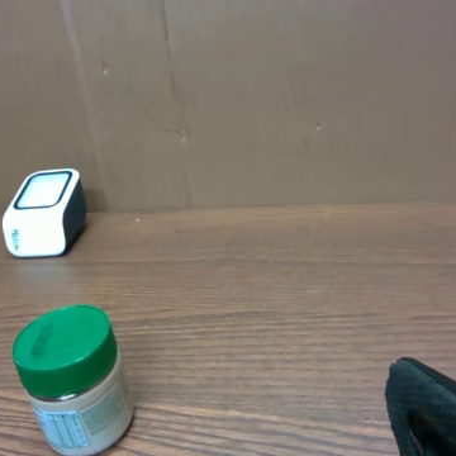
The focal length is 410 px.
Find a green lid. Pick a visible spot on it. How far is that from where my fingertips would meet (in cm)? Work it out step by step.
Where the fingertips would meet: at (190, 377), depth: about 9.5 cm
Green lid: at (63, 348), depth: about 26.3 cm
Forward = object depth - fingertip depth = 26.3 - 9.5 = 16.8 cm
Right of the fingertips: about -8.1 cm
Down from the fingertips: about 4.4 cm
Total distance = sqrt(forward^2 + right^2 + down^2) = sqrt(16.8^2 + (-8.1)^2 + 4.4^2) = 19.2 cm
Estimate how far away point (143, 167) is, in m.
0.654
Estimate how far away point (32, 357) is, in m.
0.259
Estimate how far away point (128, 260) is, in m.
0.533
